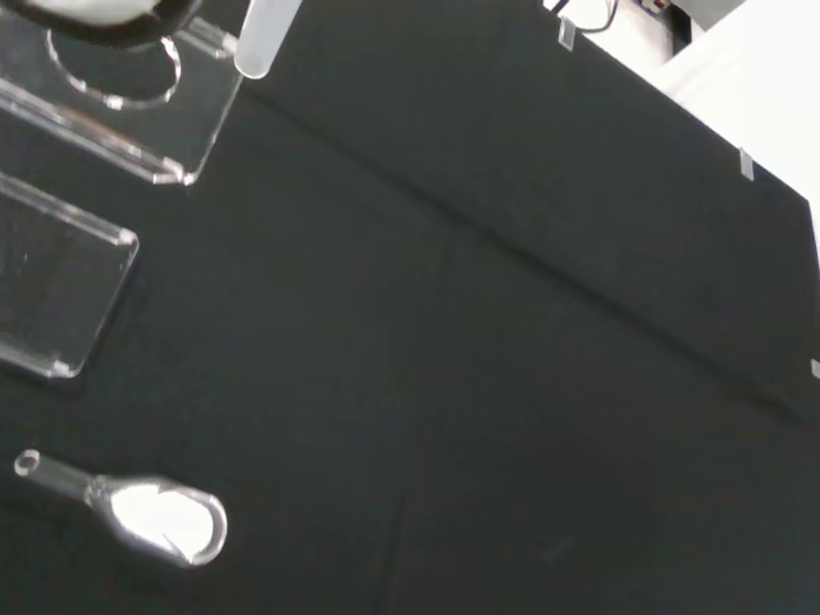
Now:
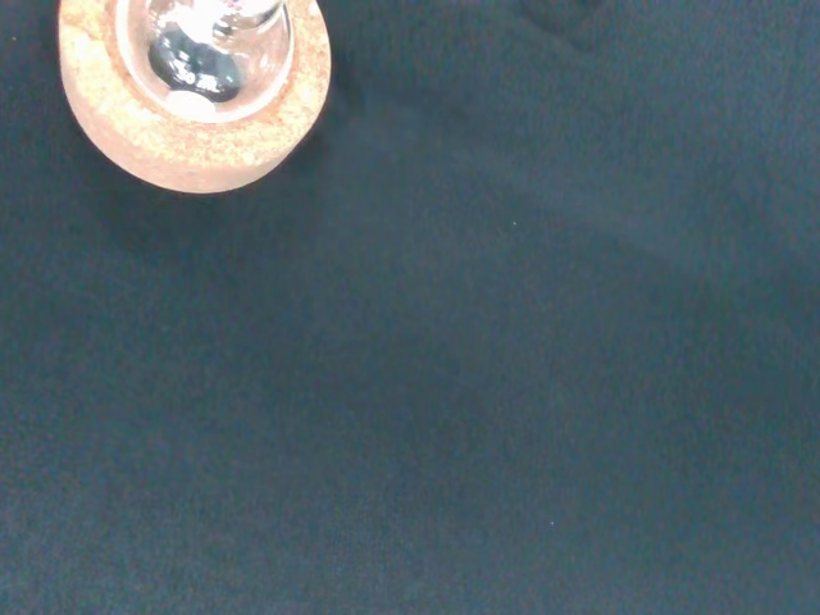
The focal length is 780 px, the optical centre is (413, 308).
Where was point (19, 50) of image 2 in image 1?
out of view
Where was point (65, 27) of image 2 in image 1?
out of view
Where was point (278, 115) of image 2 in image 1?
out of view
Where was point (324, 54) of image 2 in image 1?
out of view
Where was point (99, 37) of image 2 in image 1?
out of view
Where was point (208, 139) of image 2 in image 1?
out of view
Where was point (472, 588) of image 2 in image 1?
out of view
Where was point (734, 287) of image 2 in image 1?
out of view
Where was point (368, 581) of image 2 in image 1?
out of view
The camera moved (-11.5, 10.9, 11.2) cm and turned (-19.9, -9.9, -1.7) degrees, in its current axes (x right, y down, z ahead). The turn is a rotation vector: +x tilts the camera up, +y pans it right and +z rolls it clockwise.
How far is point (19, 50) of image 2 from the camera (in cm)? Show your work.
In image 1: out of view, so can't triangulate
Depth ≈ 23.9 cm
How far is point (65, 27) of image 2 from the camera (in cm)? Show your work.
In image 1: out of view, so can't triangulate
Depth ≈ 21.8 cm
